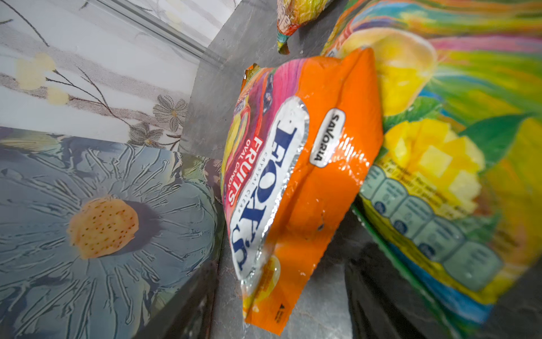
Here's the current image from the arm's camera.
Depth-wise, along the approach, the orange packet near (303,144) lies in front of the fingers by 1.6 cm.
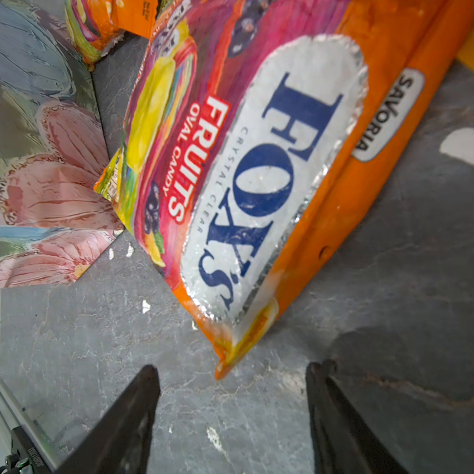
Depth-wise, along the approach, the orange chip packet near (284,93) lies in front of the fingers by 2.6 cm.
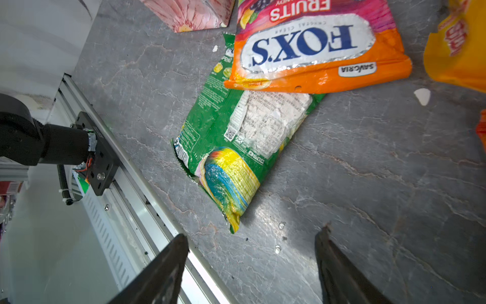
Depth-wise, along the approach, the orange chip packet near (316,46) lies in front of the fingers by 8.4 cm.
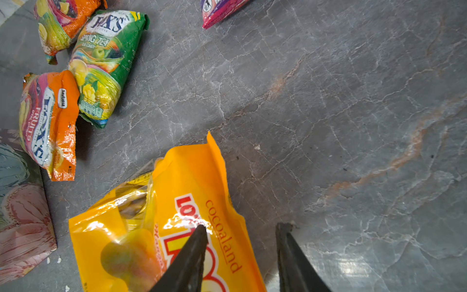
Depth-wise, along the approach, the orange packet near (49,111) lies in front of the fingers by 13.9 cm.
